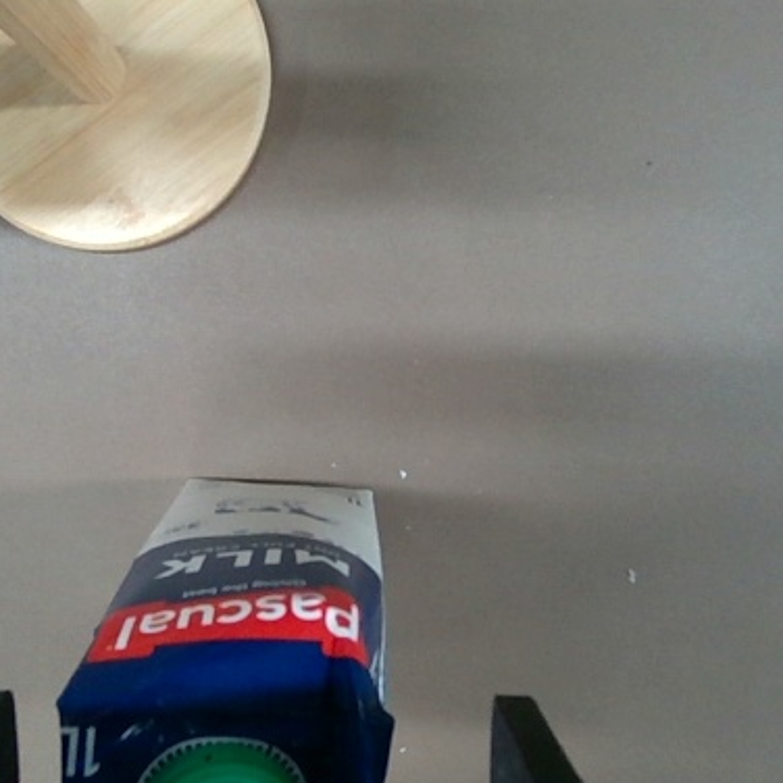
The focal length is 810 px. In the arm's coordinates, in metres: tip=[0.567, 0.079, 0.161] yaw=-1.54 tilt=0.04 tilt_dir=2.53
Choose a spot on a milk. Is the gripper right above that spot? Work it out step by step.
Milk: pixel (236, 640)
Where the gripper would land: (253, 743)
Offset right in the image: about -0.002 m
Offset up in the image: about 0.024 m
Image right, in the arm's axes = (cos(yaw), sin(yaw)) = (cos(-1.54), sin(-1.54)) = (0.031, -1.000)
Image up, in the arm's axes = (-sin(yaw), cos(yaw)) = (1.000, 0.031)
Move = offset right * image right + offset up * image up = -0.002 * (0.031, -1.000) + 0.024 * (1.000, 0.031) = (0.024, 0.003) m
New position = tip + move = (0.567, 0.079) + (0.024, 0.003) = (0.591, 0.082) m
Distance to move = sqrt(0.024^2 + 0.003^2) = 0.024 m
Lined up (within 0.02 m)? 0.024 >= 0.02, so no
